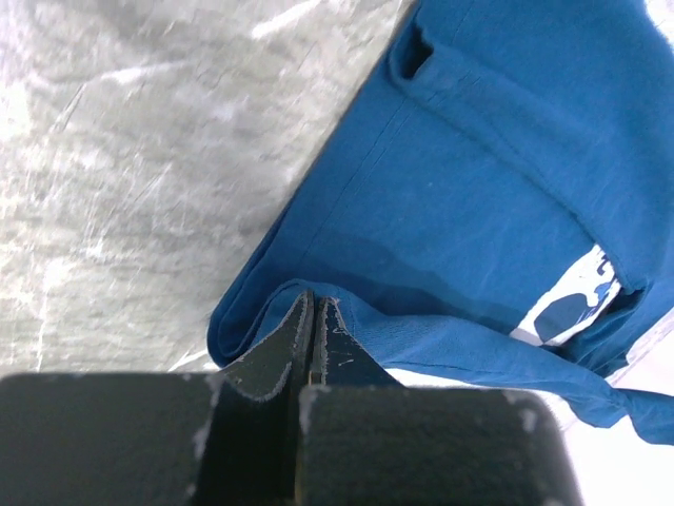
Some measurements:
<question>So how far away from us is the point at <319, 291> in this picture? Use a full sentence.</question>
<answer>The distance from the camera to the point at <319, 291> is 19.5 cm.</answer>
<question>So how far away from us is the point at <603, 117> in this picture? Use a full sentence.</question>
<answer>The distance from the camera to the point at <603, 117> is 22.2 cm.</answer>
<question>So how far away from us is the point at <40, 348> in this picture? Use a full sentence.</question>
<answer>The distance from the camera to the point at <40, 348> is 16.0 cm.</answer>
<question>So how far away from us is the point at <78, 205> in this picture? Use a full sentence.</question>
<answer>The distance from the camera to the point at <78, 205> is 13.6 cm.</answer>
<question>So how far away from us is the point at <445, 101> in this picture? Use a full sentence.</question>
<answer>The distance from the camera to the point at <445, 101> is 16.9 cm.</answer>
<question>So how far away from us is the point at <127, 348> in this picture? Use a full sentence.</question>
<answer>The distance from the camera to the point at <127, 348> is 18.0 cm.</answer>
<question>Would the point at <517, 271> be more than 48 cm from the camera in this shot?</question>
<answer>no</answer>
